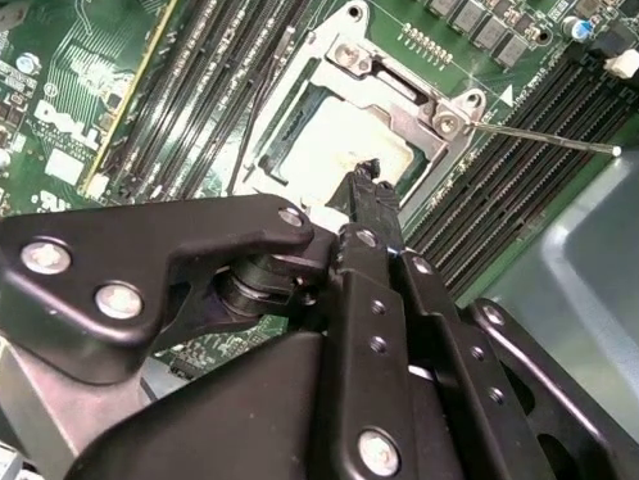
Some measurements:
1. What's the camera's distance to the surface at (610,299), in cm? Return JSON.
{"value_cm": 17.7}
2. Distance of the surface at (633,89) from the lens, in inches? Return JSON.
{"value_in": 7.0}
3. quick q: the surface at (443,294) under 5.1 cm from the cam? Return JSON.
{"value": false}
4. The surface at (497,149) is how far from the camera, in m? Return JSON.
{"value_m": 0.200}
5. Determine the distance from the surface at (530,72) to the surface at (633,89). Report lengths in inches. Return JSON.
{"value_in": 1.4}
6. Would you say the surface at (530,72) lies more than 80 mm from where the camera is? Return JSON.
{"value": true}
